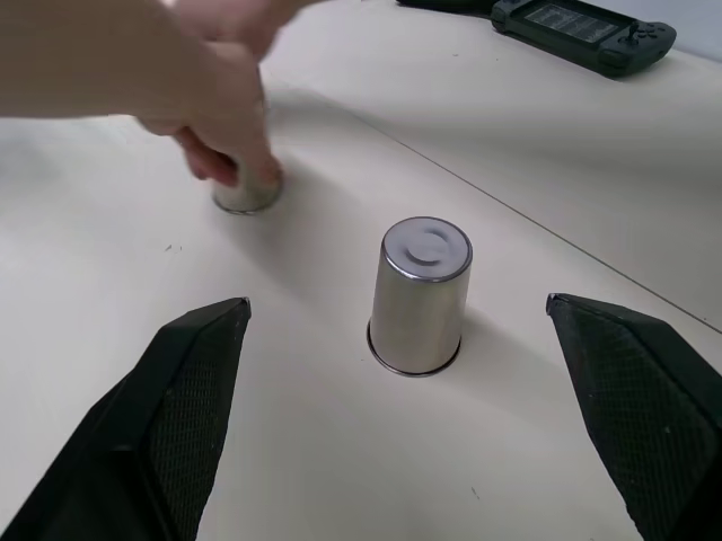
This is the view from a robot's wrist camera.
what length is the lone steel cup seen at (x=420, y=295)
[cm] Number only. 8.8
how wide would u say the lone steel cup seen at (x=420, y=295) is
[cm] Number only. 4.6
